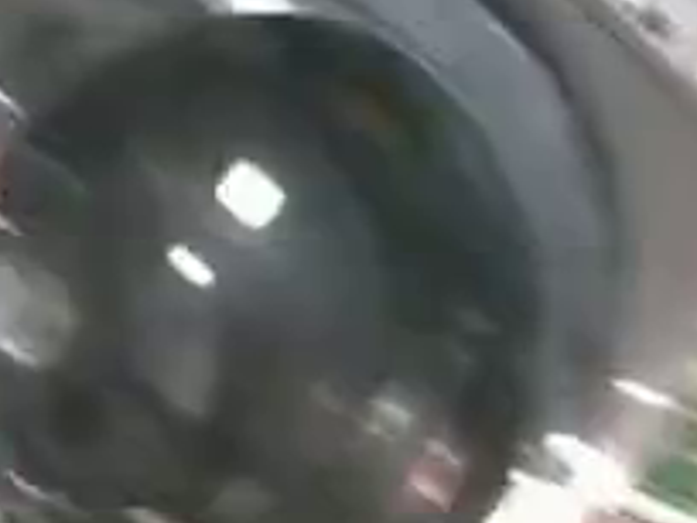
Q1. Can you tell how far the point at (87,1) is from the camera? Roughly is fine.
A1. 65 centimetres

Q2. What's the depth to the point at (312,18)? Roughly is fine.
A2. 71 centimetres

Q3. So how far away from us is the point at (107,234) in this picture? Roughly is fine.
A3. 69 centimetres

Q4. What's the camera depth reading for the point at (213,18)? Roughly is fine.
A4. 69 centimetres

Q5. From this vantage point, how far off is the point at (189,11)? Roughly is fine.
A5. 68 centimetres

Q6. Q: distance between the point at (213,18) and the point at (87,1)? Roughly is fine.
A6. 8 centimetres

